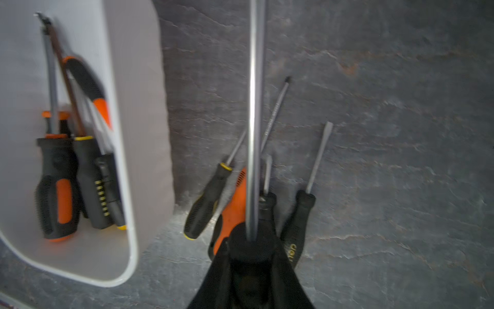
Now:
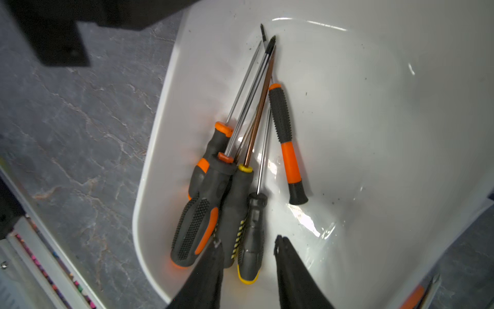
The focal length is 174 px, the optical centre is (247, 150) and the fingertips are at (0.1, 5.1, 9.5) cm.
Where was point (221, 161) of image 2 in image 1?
[47, 139]
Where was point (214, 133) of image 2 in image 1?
[46, 121]
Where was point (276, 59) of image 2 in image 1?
[61, 36]
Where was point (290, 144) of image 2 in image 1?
[102, 100]
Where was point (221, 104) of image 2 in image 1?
[44, 94]
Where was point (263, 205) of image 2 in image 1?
[107, 159]
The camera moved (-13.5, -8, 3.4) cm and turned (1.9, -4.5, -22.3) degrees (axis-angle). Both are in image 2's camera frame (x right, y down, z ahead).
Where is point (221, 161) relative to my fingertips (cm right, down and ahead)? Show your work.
Match in image 1: (47, 139)
Lens distortion: small
Without the rotation = (47, 139) rotated by (-1.9, 4.5, 22.3) degrees = (93, 79)
Shift in x = 93 − 221 = -128 px
Pixels from centre = 93 − 247 = -154 px
Depth = (focal length × move right − pixels from centre × move ahead) ÷ shift = (174 × (-13.5) − (-154) × 3.4) ÷ (-128) = (-2349 − (-523.6)) ÷ (-128) = -1825.4 ÷ (-128) = 14.3 cm
Right of the camera = (x − centre x) × depth ÷ focal length = (221 − 247) × 14.3 ÷ 174 = -2.1 cm
Down from the camera = (y − centre y) × depth ÷ focal length = (161 − 150) × 14.3 ÷ 174 = 0.9 cm
From the fingertips = (right, down, depth) − fingertips = (-2.1, 0.9, 14.3) − (0.1, 5.1, 9.5) = (-2.2, -4.2, 4.8) cm
If I closed now, would that point be between the fingertips? no
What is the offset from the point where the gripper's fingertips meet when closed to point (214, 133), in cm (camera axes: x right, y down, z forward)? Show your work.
Match in image 1: (46, 121)
Lens distortion: small
Without the rotation = (46, 121) rotated by (-1.9, 4.5, 22.3) degrees = (99, 64)
Shift in x = 99 − 214 = -115 px
Pixels from centre = 99 − 247 = -148 px
Depth = (focal length × move right − pixels from centre × move ahead) ÷ shift = (174 × (-13.5) − (-148) × 3.4) ÷ (-115) = (-2349 − (-503.2)) ÷ (-115) = -1845.8 ÷ (-115) = 16.1 cm
Right of the camera = (x − centre x) × depth ÷ focal length = (214 − 247) × 16.1 ÷ 174 = -3.1 cm
Down from the camera = (y − centre y) × depth ÷ focal length = (133 − 150) × 16.1 ÷ 174 = -1.6 cm
From the fingertips = (right, down, depth) − fingertips = (-3.1, -1.6, 16.1) − (0.1, 5.1, 9.5) = (-3.2, -6.7, 6.6) cm
If I closed now, would that point be between the fingertips? no
